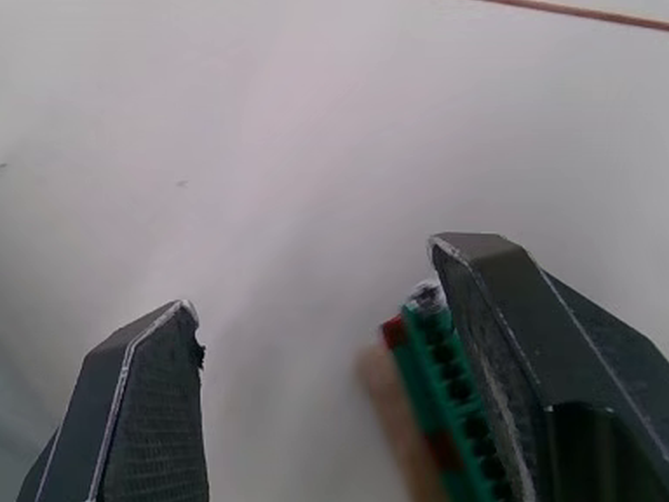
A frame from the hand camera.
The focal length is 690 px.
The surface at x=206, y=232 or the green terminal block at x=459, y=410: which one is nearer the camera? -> The green terminal block at x=459, y=410.
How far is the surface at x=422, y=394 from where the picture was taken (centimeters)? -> About 11.6 cm.
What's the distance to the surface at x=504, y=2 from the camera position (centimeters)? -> About 18.8 cm.
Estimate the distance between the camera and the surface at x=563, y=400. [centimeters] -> About 6.5 cm.
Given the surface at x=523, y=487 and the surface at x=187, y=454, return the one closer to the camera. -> The surface at x=523, y=487.
